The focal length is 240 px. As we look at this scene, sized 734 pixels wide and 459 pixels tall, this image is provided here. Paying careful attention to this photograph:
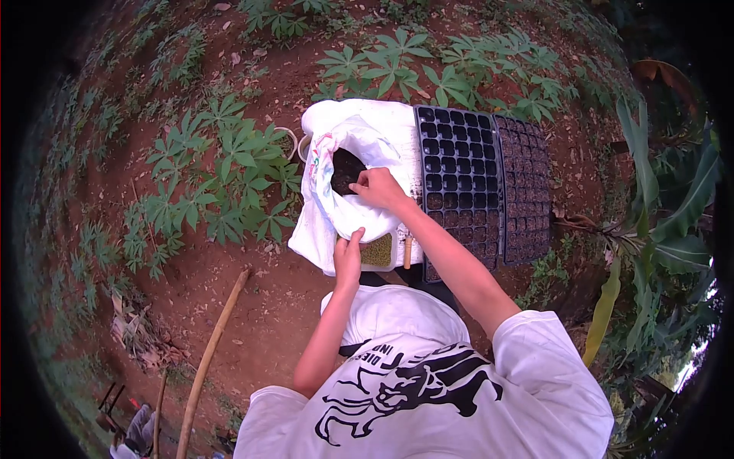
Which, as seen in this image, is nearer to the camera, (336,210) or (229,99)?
(336,210)

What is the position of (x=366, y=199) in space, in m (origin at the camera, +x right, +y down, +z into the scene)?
(-0.012, -0.075, 0.485)

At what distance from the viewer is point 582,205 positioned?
1.652m

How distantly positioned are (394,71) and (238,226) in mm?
879

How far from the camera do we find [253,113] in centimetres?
116.7

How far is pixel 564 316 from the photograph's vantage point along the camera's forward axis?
1.501 m

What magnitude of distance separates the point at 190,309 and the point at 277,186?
1.189m

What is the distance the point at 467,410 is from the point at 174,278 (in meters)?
1.837

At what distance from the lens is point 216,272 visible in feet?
4.323

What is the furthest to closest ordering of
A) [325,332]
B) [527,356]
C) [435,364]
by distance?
[325,332] → [435,364] → [527,356]

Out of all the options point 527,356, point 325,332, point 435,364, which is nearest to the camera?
point 527,356

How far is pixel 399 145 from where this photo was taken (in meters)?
0.646

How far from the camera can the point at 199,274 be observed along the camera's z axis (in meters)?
1.292

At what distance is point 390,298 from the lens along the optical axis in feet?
1.640

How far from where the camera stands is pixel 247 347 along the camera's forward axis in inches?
55.87

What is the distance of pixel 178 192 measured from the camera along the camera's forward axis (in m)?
1.147

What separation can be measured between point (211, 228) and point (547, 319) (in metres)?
1.043

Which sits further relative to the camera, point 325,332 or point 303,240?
point 303,240

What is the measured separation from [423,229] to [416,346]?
0.684ft

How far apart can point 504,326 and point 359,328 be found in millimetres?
287

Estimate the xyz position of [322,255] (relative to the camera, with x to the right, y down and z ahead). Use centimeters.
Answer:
(-13.9, 5.6, 64.1)

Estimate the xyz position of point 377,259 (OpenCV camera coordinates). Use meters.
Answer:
(0.013, 0.067, 0.645)
